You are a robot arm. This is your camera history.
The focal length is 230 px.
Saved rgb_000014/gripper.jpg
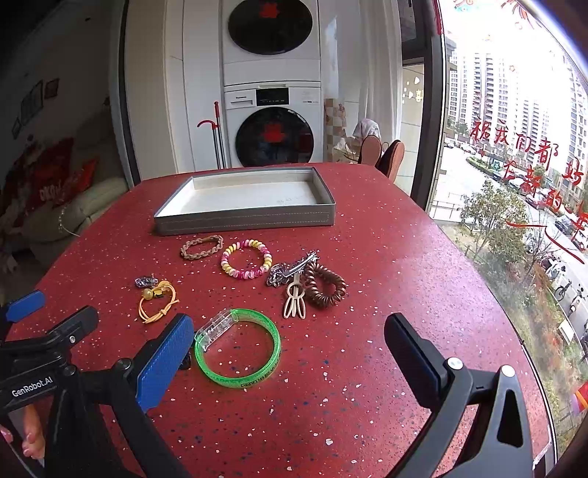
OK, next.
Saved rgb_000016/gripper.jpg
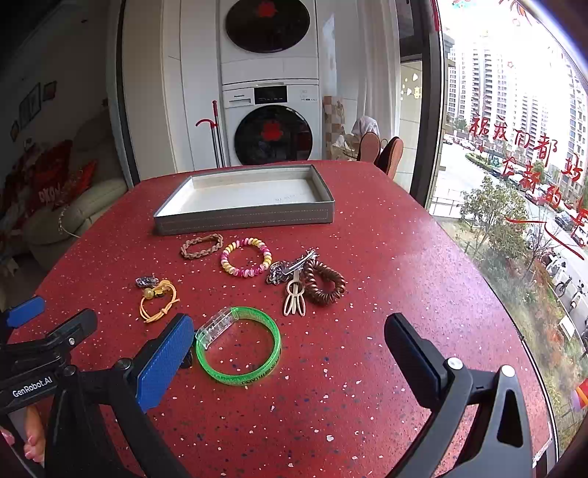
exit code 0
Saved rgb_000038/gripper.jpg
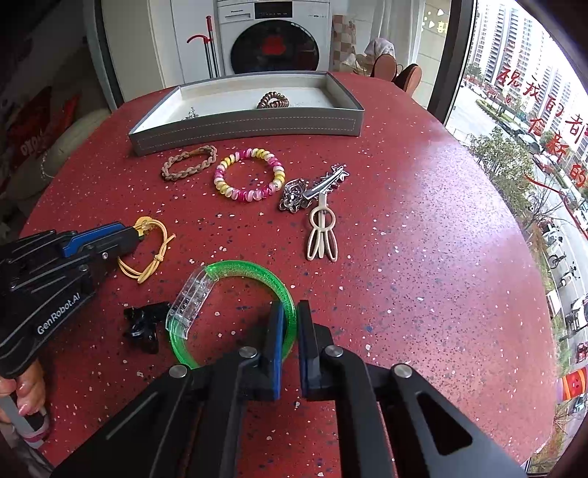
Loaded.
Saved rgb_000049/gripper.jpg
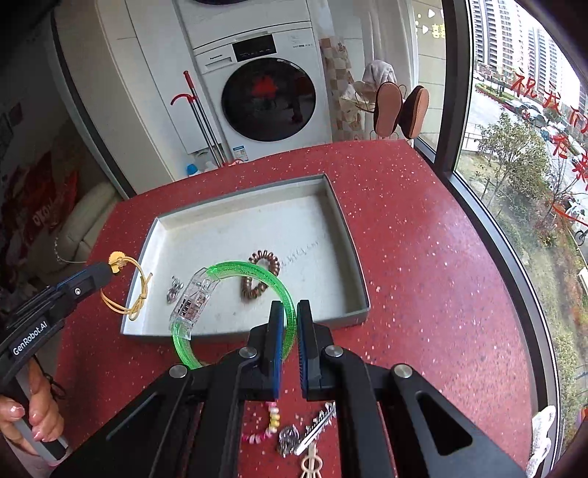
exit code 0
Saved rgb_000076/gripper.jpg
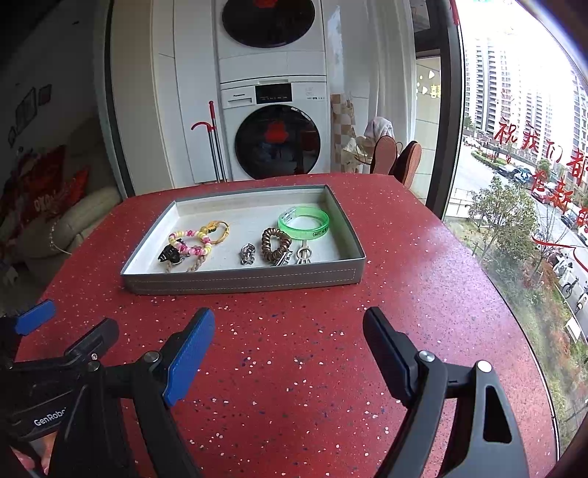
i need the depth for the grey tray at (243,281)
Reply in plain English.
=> Close to 23.0 cm.
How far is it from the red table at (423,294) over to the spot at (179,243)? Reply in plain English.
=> That's roughly 29.9 cm.
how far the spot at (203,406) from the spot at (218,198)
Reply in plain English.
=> That's roughly 33.6 cm.
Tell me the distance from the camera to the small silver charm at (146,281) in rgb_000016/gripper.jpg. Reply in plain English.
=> It's about 24.4 cm away.
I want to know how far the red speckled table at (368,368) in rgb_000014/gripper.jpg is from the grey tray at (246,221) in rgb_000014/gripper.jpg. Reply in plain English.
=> ~25.4 cm
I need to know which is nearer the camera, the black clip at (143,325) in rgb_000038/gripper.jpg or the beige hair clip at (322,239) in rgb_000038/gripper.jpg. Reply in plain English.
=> The black clip is closer to the camera.
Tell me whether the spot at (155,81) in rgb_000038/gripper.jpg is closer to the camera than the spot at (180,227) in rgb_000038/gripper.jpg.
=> No.
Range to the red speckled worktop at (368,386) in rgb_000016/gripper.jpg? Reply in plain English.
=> I'd say 14.9 cm.
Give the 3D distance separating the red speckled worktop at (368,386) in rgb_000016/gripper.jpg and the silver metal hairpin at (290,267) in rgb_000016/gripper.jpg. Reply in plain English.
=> Looks like 14.9 cm.
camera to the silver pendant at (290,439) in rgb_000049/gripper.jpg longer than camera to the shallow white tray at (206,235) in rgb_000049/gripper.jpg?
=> No.
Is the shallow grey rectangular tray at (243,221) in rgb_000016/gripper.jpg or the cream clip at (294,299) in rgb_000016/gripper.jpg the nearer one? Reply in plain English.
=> The cream clip, it seems.
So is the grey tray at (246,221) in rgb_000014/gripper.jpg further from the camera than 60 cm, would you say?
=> No.
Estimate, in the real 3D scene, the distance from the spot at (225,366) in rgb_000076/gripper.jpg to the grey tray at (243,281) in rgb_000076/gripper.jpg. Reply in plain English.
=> Roughly 8.9 cm in a straight line.
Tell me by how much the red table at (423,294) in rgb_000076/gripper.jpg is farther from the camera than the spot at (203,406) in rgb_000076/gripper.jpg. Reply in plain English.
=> Roughly 7.8 cm farther from the camera.
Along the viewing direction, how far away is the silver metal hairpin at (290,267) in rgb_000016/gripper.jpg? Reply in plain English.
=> Looks like 25.2 cm.
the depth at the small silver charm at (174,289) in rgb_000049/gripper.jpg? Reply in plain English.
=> Close to 27.3 cm.
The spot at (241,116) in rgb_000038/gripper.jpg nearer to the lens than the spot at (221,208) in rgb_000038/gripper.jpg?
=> No.
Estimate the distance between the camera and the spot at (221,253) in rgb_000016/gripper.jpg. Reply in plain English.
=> Close to 28.0 cm.
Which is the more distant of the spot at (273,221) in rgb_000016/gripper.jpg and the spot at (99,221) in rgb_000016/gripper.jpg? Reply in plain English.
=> The more distant is the spot at (99,221) in rgb_000016/gripper.jpg.
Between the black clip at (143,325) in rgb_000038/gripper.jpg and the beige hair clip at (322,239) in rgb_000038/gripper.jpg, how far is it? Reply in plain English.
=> Somewhere around 13.1 cm.
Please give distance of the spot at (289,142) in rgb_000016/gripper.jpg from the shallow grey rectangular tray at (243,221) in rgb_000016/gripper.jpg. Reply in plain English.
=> Best guess: 115.8 cm.
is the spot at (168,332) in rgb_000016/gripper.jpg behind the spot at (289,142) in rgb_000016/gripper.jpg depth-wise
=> No.
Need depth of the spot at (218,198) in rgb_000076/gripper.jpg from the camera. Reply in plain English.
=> I'd estimate 38.8 cm.
